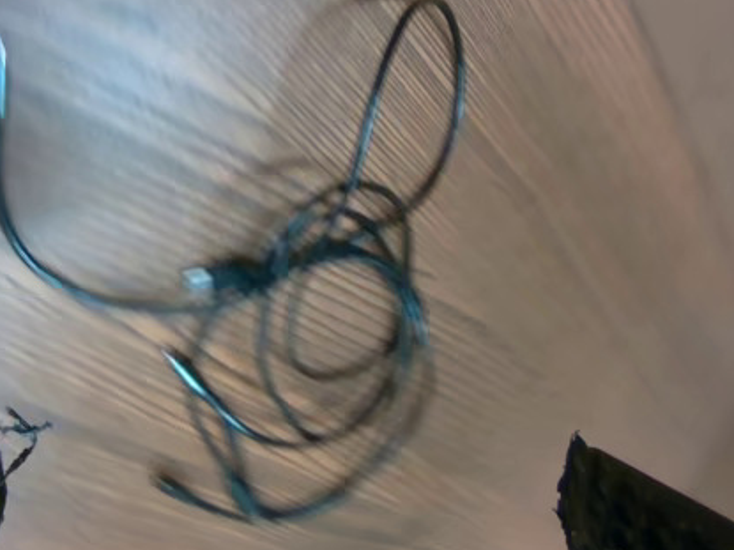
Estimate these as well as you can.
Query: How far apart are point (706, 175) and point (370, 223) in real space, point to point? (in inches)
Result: Around 16.1 in
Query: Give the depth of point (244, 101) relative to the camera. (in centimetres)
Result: Around 29.4 cm
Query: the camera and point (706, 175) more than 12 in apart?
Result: Yes
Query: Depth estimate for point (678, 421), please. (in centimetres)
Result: Around 79.9 cm
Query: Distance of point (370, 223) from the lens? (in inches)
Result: Around 14.7 in
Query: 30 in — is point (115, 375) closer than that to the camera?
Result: Yes
